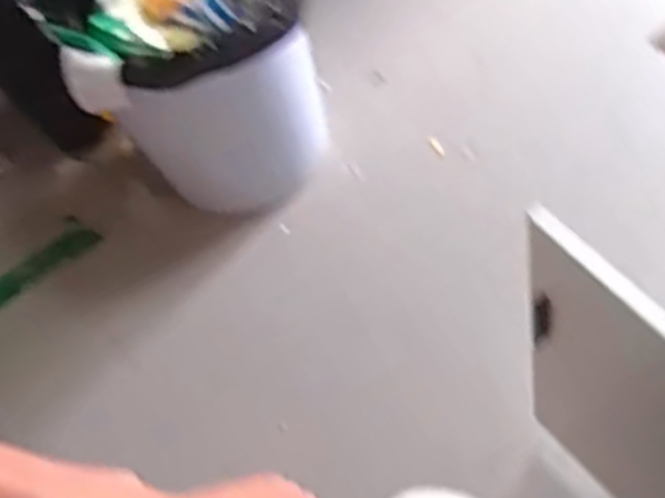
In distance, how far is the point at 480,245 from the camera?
1.83 metres

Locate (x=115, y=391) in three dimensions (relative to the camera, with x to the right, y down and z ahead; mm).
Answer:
(-429, 296, 1832)

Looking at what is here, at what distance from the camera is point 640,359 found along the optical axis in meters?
1.51

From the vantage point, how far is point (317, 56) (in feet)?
6.60

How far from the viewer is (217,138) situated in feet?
6.48

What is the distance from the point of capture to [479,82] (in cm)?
196.7

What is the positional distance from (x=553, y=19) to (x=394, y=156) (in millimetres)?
521

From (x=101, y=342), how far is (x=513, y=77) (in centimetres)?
108.6

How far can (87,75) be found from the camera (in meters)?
1.46

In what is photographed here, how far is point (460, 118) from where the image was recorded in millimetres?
1944

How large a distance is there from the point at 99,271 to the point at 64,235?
111 mm

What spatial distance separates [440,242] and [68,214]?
31.67 inches

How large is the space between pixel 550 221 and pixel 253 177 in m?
1.18

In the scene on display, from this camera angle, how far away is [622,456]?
1.46m

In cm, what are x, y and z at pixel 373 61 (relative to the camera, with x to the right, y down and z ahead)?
(10.7, -44.3, 202.5)

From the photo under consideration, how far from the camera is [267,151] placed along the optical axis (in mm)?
1969

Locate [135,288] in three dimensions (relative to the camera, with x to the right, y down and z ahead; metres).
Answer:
(-0.404, 0.087, 1.901)
